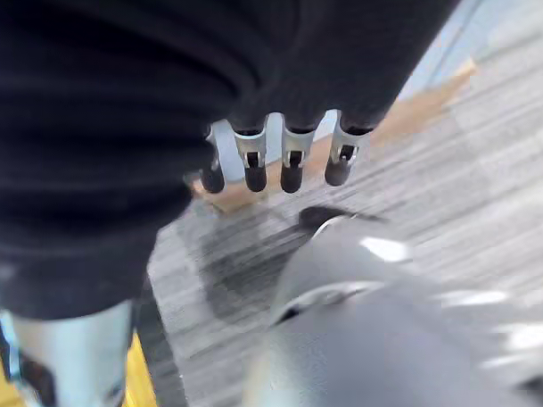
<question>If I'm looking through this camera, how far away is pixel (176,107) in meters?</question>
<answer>0.066m</answer>
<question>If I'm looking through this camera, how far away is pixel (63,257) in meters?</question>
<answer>0.089m</answer>
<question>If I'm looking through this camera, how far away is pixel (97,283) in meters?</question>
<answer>0.108m</answer>
